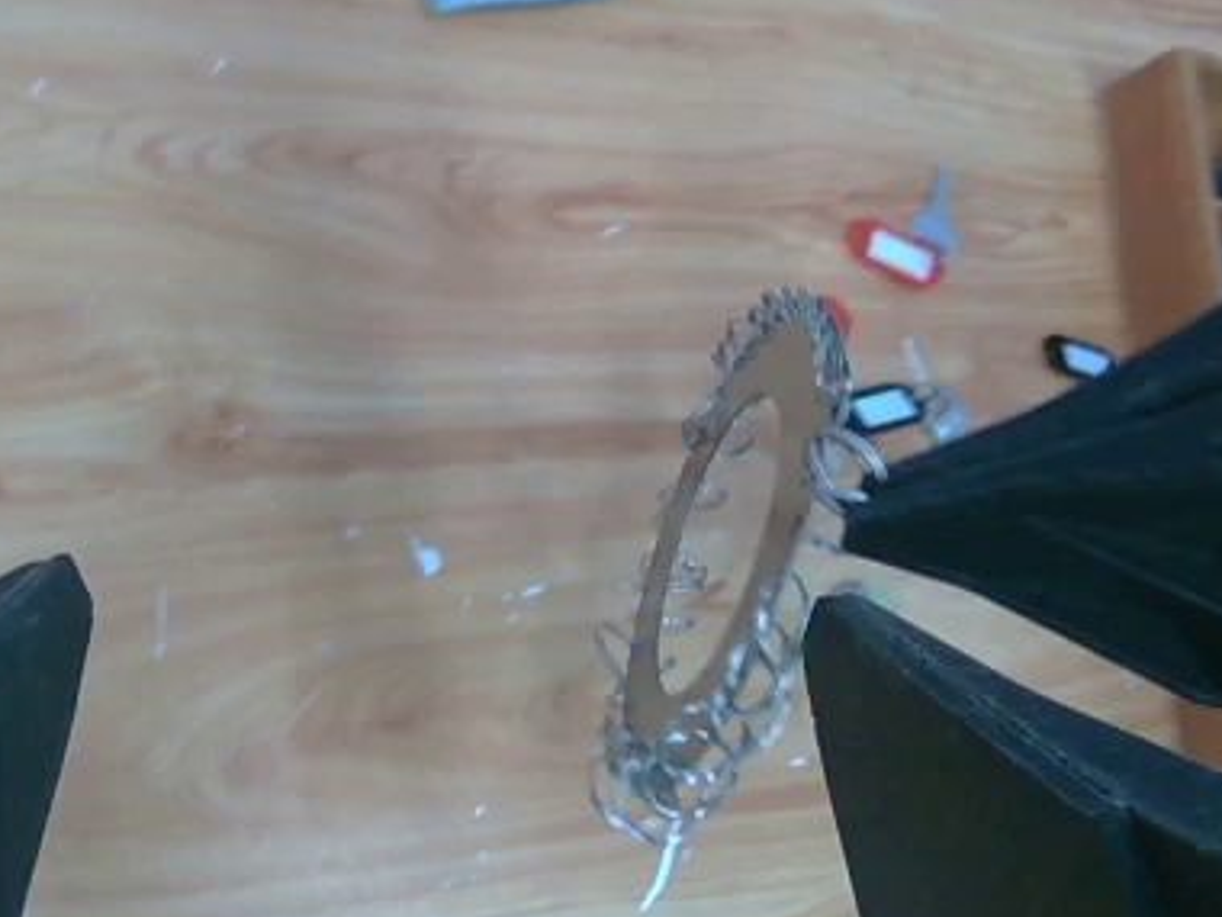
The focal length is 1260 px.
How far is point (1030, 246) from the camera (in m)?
0.60
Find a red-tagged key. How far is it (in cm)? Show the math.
Pixel: (908, 259)
Edges: (849, 228), (941, 274)
Span in pixels = sqrt((941 - 849)^2 + (274 - 228)^2) = 103 px
Real span: about 4.8 cm
Depth = focal length * real span / span in pixels = 1260 * 4.8 / 103 = 58.7 cm
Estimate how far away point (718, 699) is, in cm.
27.2
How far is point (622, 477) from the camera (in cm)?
47.6
